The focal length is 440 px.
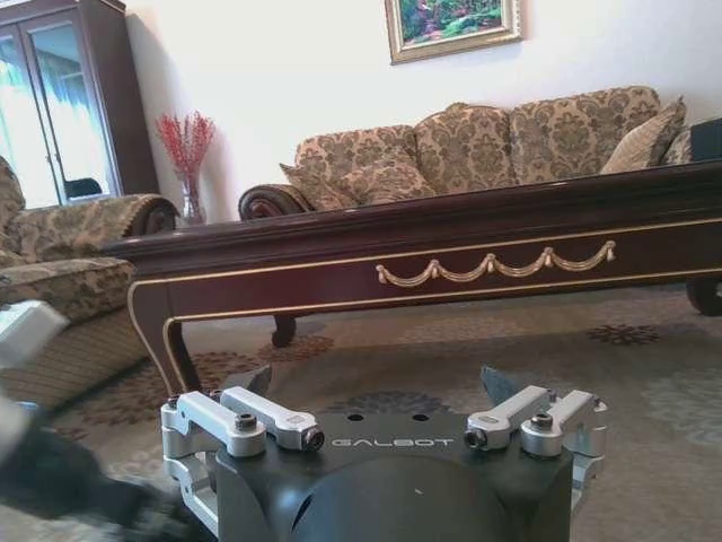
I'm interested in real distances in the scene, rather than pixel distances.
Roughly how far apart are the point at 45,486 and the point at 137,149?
10.439ft

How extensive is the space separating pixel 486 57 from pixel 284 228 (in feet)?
7.757

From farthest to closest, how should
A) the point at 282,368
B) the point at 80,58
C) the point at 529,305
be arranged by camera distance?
the point at 80,58, the point at 529,305, the point at 282,368

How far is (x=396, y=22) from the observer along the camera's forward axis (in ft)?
8.985

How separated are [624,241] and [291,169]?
1.759 m

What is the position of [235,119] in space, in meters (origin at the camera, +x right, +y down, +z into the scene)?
(-0.835, -1.074, 3.052)

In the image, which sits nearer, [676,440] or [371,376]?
[676,440]

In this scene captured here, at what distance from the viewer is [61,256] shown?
1.653 metres

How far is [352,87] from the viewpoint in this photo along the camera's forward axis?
287.0cm

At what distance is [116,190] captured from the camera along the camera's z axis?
2.836 meters

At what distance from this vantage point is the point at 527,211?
0.832 metres

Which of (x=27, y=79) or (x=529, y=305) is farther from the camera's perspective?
(x=27, y=79)

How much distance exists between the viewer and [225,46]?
2967 mm

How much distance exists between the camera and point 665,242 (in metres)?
0.807

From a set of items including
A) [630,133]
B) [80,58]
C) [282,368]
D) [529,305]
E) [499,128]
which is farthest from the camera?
[80,58]

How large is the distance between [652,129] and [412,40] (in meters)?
1.493

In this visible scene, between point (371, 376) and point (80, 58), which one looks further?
point (80, 58)

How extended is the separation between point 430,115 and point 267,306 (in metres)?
2.234

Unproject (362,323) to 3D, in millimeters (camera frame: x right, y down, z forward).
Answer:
(30, 214, 1924)

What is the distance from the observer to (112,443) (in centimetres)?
112.2

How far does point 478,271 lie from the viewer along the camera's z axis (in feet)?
2.893

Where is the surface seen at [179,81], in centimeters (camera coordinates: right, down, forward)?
(-123.0, -134.5, 307.2)

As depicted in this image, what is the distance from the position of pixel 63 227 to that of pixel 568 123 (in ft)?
8.073
